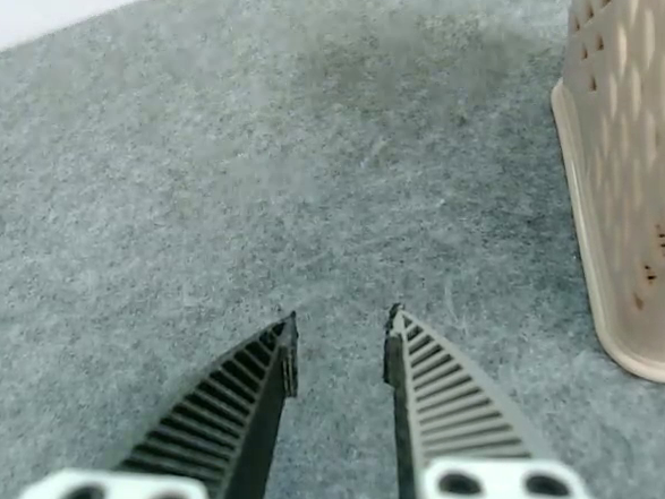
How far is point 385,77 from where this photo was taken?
27.3 cm

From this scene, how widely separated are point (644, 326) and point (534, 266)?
0.049 meters

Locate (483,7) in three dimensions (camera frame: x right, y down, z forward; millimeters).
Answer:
(82, -132, 281)

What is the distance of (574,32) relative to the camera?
189 millimetres

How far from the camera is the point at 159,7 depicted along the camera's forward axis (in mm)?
389

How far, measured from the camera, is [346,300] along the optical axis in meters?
0.207

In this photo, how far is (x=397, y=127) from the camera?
250mm

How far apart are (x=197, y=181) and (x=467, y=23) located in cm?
16.8

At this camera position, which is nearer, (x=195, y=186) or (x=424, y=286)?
(x=424, y=286)

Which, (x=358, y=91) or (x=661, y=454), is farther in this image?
(x=358, y=91)

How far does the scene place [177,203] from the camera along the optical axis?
265mm

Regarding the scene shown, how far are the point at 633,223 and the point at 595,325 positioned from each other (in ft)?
0.151

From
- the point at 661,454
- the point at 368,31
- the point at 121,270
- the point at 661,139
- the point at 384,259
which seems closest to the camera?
the point at 661,139

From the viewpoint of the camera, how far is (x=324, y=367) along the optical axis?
19.4cm

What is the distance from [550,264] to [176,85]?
24.9cm

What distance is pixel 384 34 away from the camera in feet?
0.961

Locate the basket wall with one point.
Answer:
(629,183)

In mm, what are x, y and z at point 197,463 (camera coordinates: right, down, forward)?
(-22, 35, 84)
